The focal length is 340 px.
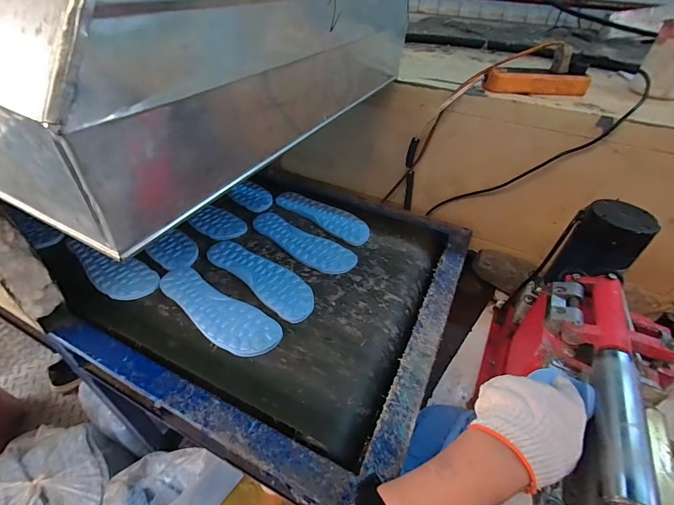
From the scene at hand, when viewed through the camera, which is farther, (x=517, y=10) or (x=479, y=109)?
(x=517, y=10)

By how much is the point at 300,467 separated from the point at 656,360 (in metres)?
0.430

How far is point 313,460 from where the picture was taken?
40.1cm

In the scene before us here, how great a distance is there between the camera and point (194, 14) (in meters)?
0.219

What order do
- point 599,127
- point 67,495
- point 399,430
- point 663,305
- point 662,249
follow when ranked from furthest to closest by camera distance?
point 67,495, point 662,249, point 663,305, point 599,127, point 399,430

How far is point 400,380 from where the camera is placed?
1.583 ft

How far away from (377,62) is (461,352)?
0.526 metres

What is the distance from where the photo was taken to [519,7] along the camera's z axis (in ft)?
4.646

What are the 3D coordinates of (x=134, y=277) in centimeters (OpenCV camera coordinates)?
(-36.5, 4.5, 60.6)

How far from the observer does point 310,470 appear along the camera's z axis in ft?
1.291

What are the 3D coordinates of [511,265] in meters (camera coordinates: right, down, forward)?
(0.374, 0.028, 0.722)

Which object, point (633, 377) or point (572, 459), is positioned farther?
point (633, 377)

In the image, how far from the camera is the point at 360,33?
0.426 m

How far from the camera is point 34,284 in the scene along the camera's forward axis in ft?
1.535

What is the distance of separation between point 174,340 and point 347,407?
0.286m

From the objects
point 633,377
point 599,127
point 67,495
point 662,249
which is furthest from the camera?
point 67,495

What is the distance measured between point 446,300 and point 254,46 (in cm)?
48.7

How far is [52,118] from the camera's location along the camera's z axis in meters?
0.171

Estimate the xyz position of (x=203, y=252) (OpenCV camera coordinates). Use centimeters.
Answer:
(-26.6, 0.1, 67.0)

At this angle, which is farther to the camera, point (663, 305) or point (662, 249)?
point (662, 249)

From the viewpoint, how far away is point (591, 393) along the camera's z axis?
0.339m

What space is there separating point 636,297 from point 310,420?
69.7cm

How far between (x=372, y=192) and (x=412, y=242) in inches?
6.98
